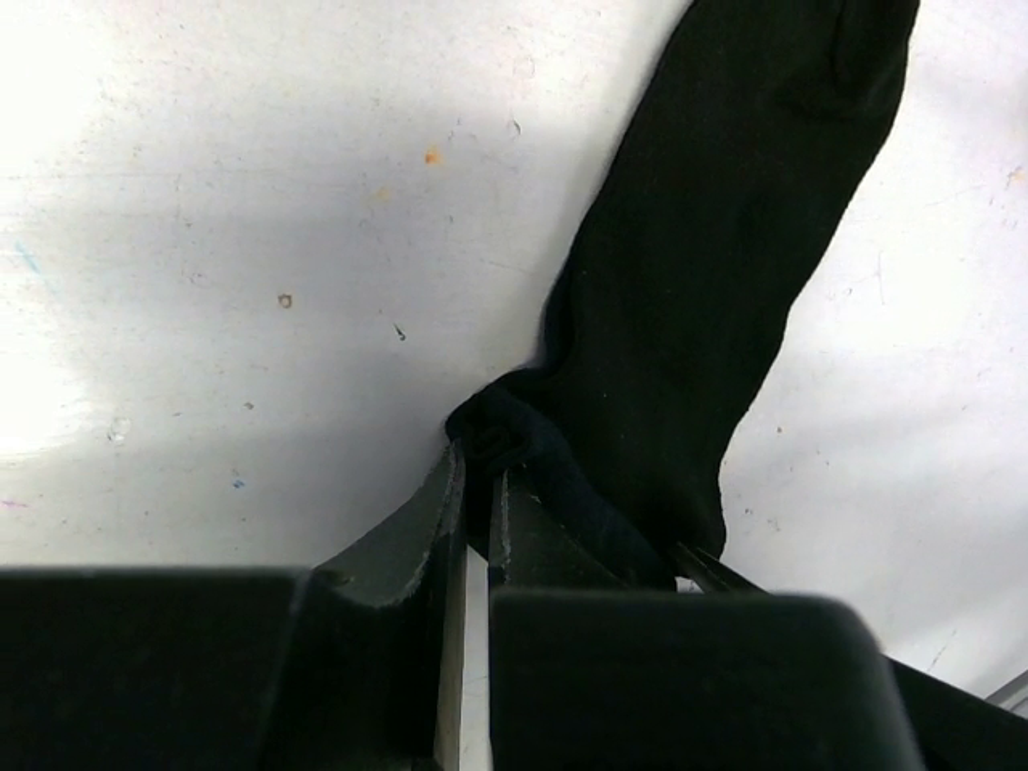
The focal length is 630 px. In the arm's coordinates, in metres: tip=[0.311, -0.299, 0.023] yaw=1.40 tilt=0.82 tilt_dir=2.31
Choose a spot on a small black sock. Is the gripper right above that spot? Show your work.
Small black sock: at (765, 113)
Where the gripper would land: (462, 448)
Offset right in the picture ~ 0.091 m
Offset up in the picture ~ 0.086 m
Picture right, in the arm's axes = (cos(yaw), sin(yaw)) = (cos(1.40), sin(1.40)) = (0.170, 0.985)
Picture up, in the arm's axes = (-sin(yaw), cos(yaw)) = (-0.985, 0.170)
Move = offset right * picture right + offset up * picture up = 0.091 * (0.170, 0.985) + 0.086 * (-0.985, 0.170) = (-0.069, 0.104) m
Target = tip + move = (0.311, -0.299) + (-0.069, 0.104) = (0.242, -0.195) m
Length of the move = sqrt((-0.069)**2 + 0.104**2) = 0.125 m
Lined up (within 0.02 m)? 0.125 >= 0.02, so no
